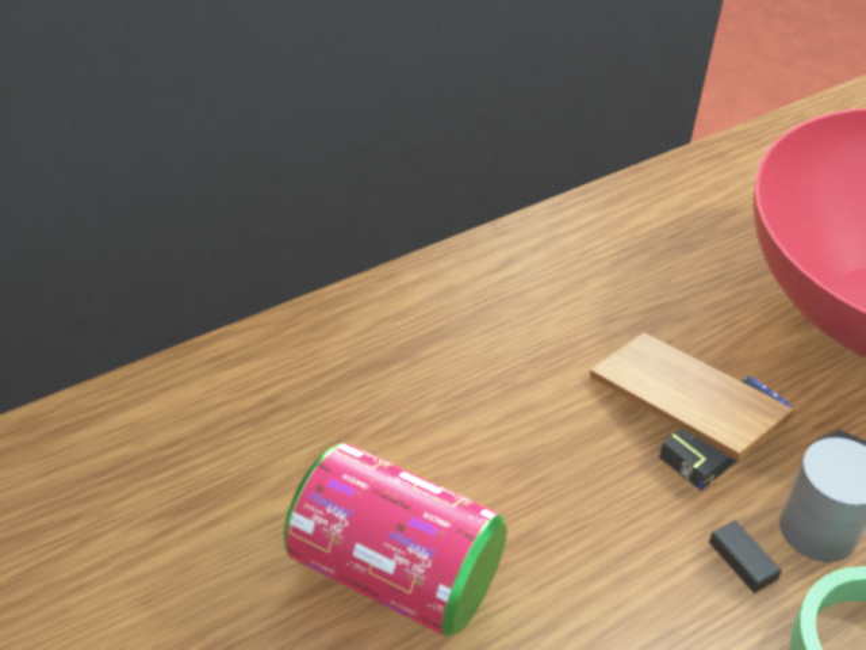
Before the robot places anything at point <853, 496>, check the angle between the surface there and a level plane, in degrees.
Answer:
1°.
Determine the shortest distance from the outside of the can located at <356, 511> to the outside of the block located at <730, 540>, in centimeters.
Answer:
13.2 centimetres.
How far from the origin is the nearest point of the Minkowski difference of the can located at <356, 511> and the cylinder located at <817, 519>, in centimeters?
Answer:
17.8 centimetres.
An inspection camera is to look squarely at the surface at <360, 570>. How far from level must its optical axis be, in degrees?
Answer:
17°.
